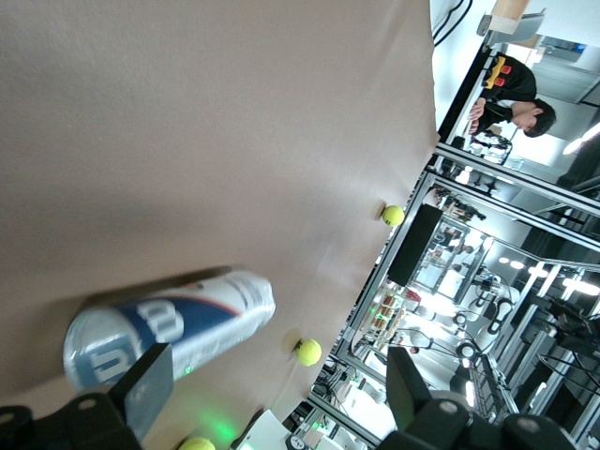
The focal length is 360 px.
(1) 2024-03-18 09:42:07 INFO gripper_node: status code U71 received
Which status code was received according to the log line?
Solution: U71
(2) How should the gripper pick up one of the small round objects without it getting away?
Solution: Close around its middle gently so it doesn't roll.
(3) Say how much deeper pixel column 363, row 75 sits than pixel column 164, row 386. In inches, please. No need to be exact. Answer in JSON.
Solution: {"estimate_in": 15}
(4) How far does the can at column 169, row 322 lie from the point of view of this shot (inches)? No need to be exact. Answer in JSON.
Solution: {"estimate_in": 12}
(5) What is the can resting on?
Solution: The can is lying on its side on a brownish tabletop.
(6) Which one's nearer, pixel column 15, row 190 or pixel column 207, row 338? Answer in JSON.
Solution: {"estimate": "pixel column 15, row 190"}
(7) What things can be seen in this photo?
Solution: A blue and white can, yellow-green balls, dark gripper fingers, a table, metal framing, lab equipment and a person in dark clothing.
